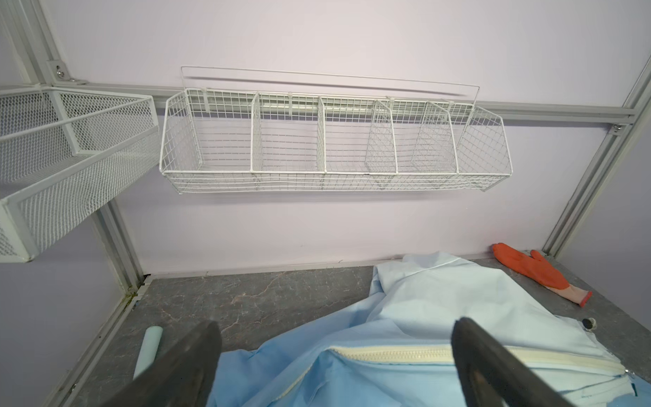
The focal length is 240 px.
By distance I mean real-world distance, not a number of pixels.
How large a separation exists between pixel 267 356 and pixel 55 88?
50.2 cm

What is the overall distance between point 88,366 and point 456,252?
872mm

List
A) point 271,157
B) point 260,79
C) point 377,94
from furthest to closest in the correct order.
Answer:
point 271,157 → point 377,94 → point 260,79

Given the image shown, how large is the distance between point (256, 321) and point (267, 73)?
0.45m

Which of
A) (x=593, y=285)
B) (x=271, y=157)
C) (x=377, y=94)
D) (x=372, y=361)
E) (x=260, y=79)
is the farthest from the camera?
(x=593, y=285)

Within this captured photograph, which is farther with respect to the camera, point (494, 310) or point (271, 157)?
point (271, 157)

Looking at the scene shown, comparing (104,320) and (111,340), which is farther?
(104,320)

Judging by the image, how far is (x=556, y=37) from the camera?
45.6 centimetres

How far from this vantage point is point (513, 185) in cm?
62.8

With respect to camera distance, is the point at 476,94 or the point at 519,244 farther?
the point at 519,244

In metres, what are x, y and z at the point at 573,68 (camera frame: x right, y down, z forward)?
(0.532, -0.270, 0.488)

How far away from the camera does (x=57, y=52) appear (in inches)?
14.78

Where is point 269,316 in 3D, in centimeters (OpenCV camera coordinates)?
(-11.6, 22.0, 50.3)

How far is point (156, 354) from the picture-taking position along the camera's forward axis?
43.0 cm

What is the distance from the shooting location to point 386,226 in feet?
2.08

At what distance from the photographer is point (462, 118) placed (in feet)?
1.64

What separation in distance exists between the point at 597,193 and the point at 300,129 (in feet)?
2.67

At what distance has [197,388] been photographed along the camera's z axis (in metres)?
0.08

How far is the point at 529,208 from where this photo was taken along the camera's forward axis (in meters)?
0.67

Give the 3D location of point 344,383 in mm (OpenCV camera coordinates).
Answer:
(20, 175, 251)

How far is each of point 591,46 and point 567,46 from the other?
2.25 inches

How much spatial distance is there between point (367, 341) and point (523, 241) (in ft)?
2.46

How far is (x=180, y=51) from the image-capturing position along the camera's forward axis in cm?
39.4
